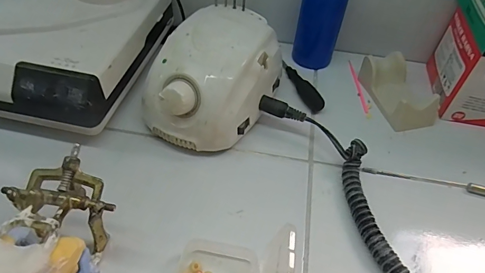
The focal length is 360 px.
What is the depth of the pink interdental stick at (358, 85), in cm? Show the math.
Opposite edges: (348, 61), (368, 115)
Real size ≈ 6.9 cm
Apparent size = √((368 − 348)² + (115 − 61)²) = 58 px
Depth = focal length × real size / apparent size = 360 × 6.9 / 58 = 42.8 cm
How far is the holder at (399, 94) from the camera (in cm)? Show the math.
Opposite edges: (368, 55), (420, 128)
Real size ≈ 10.0 cm
Apparent size = √((420 − 368)² + (128 − 55)²) = 90 px
Depth = focal length × real size / apparent size = 360 × 10.0 / 90 = 40.0 cm
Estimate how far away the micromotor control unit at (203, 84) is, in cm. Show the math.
Opposite edges: (216, 0), (215, 151)
Real size ≈ 14.9 cm
Apparent size = √((216 − 215)² + (151 − 0)²) = 151 px
Depth = focal length × real size / apparent size = 360 × 14.9 / 151 = 35.5 cm
